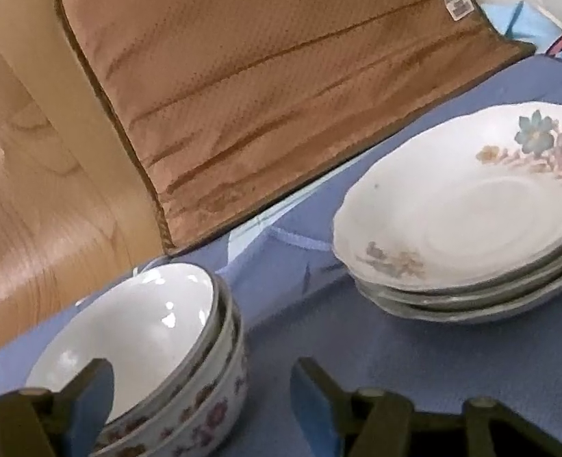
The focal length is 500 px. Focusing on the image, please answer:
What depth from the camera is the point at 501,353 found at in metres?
0.153

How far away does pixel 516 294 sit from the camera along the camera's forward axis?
144 millimetres

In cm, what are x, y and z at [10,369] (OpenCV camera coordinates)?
(-23.0, 12.2, 38.0)

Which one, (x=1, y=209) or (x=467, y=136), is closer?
(x=467, y=136)

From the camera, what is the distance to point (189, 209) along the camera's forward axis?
464 millimetres

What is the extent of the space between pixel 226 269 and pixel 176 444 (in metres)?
0.178

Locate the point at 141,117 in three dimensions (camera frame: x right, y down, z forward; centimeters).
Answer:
(-12.9, -10.6, 45.7)

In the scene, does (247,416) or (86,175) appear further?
(86,175)

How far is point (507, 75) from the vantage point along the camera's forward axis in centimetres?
34.0

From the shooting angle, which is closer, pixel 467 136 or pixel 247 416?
pixel 247 416

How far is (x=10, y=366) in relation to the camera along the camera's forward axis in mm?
384

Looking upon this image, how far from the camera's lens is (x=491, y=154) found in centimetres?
21.8

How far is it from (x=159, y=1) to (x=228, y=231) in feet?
0.721

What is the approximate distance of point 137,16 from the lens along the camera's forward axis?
0.421m

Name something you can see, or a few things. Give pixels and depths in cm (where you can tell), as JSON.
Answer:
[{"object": "brown cushion", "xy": [261, 49], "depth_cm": 44.6}, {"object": "blue printed cloth", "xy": [555, 426]}]

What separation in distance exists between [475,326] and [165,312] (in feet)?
0.362

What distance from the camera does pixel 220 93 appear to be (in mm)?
457

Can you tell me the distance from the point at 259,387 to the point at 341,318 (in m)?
0.045
